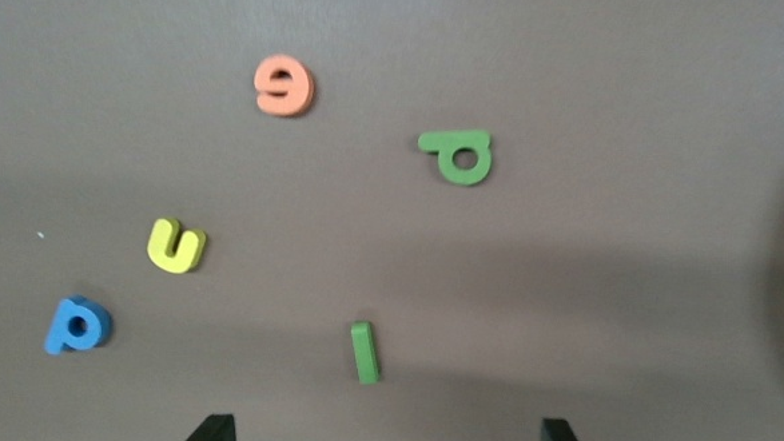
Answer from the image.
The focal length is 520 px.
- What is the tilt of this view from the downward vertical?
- 12°
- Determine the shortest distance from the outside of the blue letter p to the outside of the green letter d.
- 7 inches
